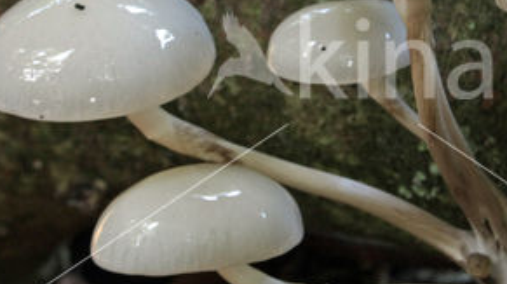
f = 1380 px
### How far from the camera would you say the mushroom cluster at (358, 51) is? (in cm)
About 20.2 cm

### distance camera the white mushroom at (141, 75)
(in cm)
About 18.5 cm

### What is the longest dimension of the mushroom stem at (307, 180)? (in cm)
About 5.7 cm

